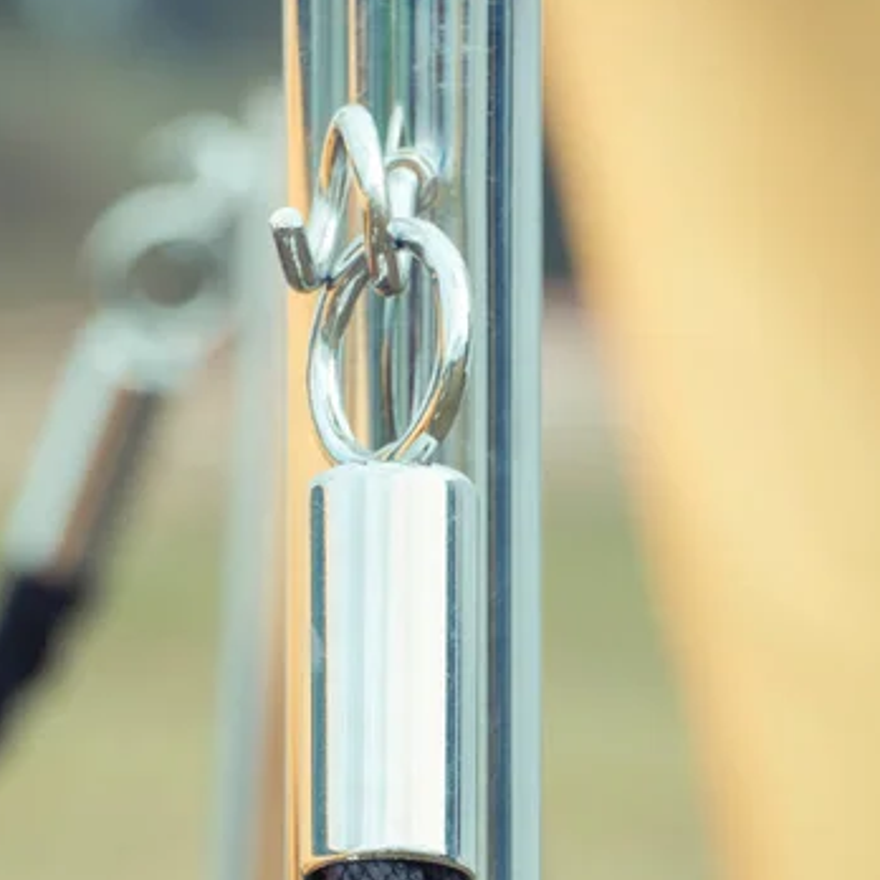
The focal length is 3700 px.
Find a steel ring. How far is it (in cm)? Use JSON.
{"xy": [446, 347], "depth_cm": 67.7}
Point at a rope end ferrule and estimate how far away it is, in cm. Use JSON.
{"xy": [393, 666], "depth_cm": 66.9}
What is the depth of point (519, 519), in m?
0.724
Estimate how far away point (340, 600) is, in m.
0.674
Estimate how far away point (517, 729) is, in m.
0.722
